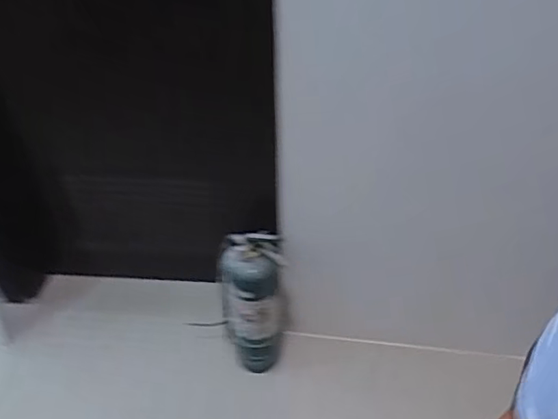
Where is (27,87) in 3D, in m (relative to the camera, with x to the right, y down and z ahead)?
(-0.563, -0.272, 1.178)

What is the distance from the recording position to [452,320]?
1241 millimetres

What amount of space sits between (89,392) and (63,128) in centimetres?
74.5

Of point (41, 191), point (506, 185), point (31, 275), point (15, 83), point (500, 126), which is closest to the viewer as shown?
point (500, 126)

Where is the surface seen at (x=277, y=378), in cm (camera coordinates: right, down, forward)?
(-0.3, 50.0, 154.7)

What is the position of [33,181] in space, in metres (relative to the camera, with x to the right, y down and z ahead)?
(-0.671, -0.077, 1.439)

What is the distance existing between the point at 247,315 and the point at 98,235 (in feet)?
1.964

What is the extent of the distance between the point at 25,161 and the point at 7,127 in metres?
0.104

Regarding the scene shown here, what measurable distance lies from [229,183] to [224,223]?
19.7cm

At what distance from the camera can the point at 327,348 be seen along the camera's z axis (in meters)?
1.517

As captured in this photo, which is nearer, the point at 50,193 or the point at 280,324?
the point at 280,324

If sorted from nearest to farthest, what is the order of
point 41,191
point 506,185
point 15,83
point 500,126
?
point 500,126, point 506,185, point 15,83, point 41,191

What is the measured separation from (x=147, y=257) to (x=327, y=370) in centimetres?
67.0

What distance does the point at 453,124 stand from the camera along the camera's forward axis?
0.541m

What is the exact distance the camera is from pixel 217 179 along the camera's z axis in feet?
4.705

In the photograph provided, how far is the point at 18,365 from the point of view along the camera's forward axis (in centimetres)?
146.7

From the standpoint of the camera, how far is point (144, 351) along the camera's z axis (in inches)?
60.49

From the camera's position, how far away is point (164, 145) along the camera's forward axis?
129.2cm

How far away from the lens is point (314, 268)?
102.8 cm

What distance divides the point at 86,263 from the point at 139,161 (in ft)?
1.593

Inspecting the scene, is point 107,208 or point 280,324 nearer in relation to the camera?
point 280,324

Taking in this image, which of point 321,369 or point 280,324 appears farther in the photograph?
point 321,369

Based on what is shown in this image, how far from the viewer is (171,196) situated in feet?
4.876
